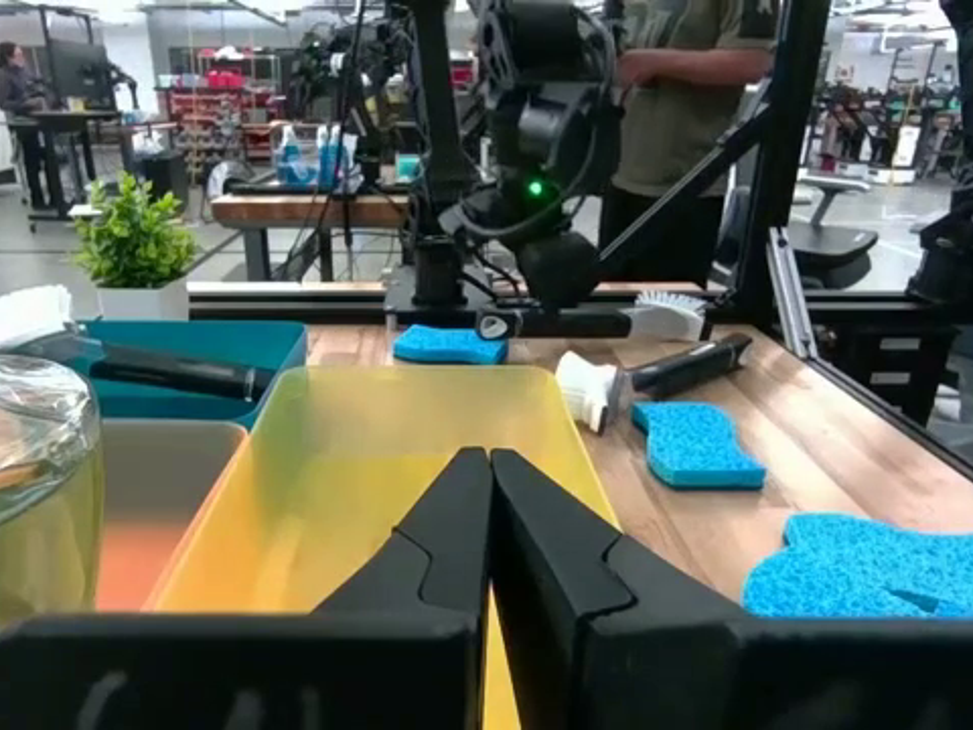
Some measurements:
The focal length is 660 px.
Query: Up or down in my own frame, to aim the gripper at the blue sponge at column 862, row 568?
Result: down
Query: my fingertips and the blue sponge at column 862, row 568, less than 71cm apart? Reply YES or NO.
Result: YES
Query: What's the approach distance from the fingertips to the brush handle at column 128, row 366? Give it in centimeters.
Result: ~35.0cm
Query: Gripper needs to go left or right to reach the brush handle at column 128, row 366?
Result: left
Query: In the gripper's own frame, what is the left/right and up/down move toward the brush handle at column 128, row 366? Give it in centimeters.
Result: left: 23.5cm, then down: 10.4cm
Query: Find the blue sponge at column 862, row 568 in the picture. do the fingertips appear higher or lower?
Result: higher
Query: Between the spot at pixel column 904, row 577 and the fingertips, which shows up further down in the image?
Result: the spot at pixel column 904, row 577
